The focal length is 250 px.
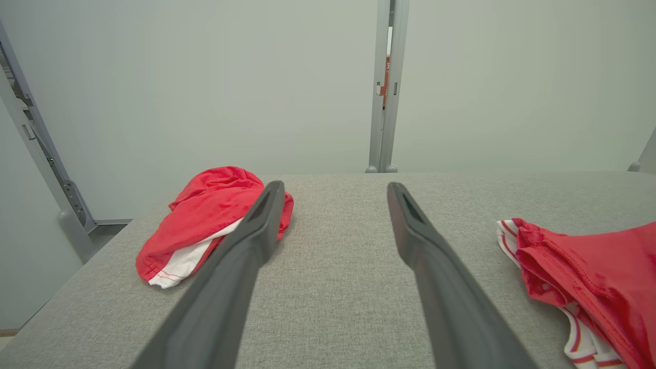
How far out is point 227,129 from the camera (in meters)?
0.74

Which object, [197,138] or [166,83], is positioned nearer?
[166,83]

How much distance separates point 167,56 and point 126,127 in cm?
25.3

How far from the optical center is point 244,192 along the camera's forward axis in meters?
0.31

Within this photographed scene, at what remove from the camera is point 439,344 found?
0.06 metres

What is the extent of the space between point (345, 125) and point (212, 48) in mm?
409

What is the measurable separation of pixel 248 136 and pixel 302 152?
16.8 centimetres

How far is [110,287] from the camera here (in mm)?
262

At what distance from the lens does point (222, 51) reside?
648 millimetres

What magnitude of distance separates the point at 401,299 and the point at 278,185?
0.650ft

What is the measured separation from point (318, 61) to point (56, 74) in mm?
712

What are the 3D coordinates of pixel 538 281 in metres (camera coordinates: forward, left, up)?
(0.227, -0.197, -0.099)

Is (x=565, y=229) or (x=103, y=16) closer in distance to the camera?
(x=565, y=229)

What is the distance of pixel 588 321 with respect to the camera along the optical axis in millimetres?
184

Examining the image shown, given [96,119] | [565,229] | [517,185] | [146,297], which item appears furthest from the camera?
[96,119]

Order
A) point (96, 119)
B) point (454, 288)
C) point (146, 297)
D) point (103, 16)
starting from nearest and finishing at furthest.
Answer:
point (454, 288)
point (146, 297)
point (103, 16)
point (96, 119)

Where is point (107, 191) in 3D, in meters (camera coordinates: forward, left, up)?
(0.806, 0.730, -0.052)

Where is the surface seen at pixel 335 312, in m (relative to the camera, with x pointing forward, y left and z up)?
(0.227, -0.007, -0.125)

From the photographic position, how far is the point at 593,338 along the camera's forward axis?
0.18 metres

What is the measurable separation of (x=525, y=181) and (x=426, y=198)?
213mm

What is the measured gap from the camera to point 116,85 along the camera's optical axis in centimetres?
66.6

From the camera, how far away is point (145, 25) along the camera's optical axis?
60.8 cm

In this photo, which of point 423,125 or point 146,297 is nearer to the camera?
point 146,297
